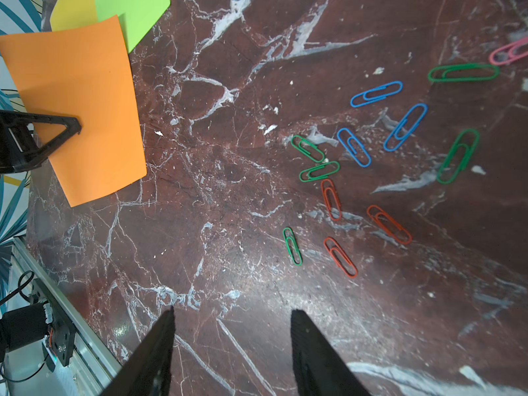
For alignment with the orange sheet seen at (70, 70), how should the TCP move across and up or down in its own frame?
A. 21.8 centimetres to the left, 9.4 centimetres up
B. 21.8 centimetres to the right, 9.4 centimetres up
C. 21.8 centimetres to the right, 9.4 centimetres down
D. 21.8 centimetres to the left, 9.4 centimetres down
A
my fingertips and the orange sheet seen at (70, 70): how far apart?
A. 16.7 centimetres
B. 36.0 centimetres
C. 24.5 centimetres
B
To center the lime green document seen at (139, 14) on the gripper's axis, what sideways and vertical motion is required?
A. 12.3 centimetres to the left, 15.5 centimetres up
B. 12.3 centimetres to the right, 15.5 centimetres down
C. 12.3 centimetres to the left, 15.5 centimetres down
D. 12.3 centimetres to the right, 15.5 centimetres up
A
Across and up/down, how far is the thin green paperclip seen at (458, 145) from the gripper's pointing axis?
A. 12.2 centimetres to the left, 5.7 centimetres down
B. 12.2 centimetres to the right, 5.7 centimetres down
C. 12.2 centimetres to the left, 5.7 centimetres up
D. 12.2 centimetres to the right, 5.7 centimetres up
D
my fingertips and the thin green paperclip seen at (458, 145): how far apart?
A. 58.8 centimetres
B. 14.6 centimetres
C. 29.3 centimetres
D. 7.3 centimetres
B
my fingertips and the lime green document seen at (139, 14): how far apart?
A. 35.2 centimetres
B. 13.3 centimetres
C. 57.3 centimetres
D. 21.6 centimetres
A
